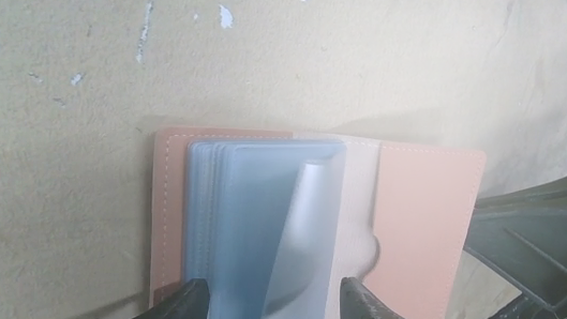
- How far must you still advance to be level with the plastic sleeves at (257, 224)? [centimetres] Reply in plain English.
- The forward offset of the plastic sleeves at (257, 224) from the gripper's fingertips along the tool axis is 1.7 centimetres.
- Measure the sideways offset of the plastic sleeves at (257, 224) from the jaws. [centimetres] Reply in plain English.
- Taken left-right from the claw, the plastic sleeves at (257, 224) are located 0.5 centimetres left.
